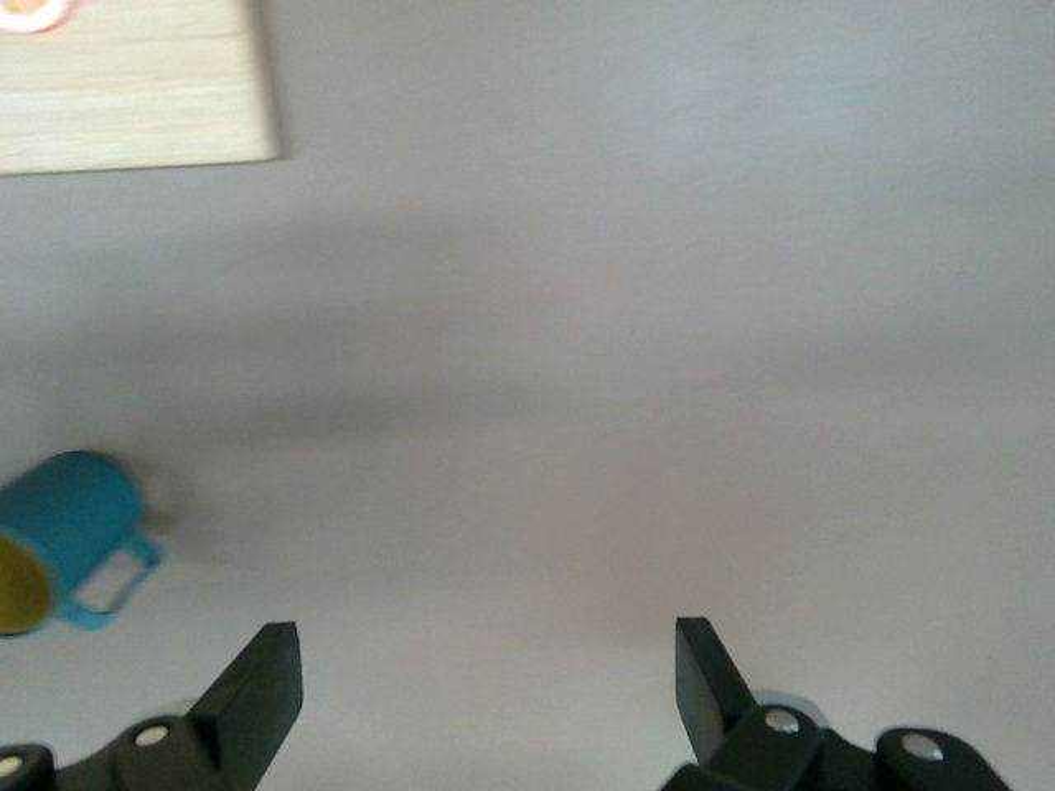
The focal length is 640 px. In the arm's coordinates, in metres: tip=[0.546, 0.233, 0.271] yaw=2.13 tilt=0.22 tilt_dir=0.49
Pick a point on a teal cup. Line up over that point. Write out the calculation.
Teal cup: at (71, 511)
Spot straight below the gripper: (516, 354)
Gap right in the picture ≈ -0.270 m
Gap up in the picture ≈ -0.079 m
Picture right, in the arm's axes = (cos(yaw), sin(yaw)) = (cos(2.13), sin(2.13)) = (-0.531, 0.848)
Picture up, in the arm's axes = (-sin(yaw), cos(yaw)) = (-0.848, -0.531)
Move = gap right × picture right + gap up × picture up = -0.270 × (-0.531, 0.848) + (-0.079) × (-0.848, -0.531) = (0.210, -0.187) m
Target = tip + move = (0.546, 0.233) + (0.210, -0.187) = (0.756, 0.046) m
Length of the move = √(0.210² + (-0.187)²) = 0.281 m
Lined up to begin with (within 0.02 m)? 0.281 ≥ 0.02, so no
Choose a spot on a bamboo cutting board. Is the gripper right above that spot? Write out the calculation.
Bamboo cutting board: at (137, 83)
Spot straight below the gripper: (516, 354)
Gap right in the picture ≈ -0.202 m
Gap up in the picture ≈ 0.160 m
Picture right, in the arm's axes = (cos(yaw), sin(yaw)) = (cos(2.13), sin(2.13)) = (-0.531, 0.848)
Picture up, in the arm's axes = (-sin(yaw), cos(yaw)) = (-0.848, -0.531)
Move = gap right × picture right + gap up × picture up = -0.202 × (-0.531, 0.848) + 0.160 × (-0.848, -0.531) = (-0.028, -0.256) m
Target = tip + move = (0.546, 0.233) + (-0.028, -0.256) = (0.518, -0.023) m
Length of the move = √((-0.028)² + (-0.256)²) = 0.258 m
Lined up (within 0.02 m)? 0.258 ≥ 0.02, so no
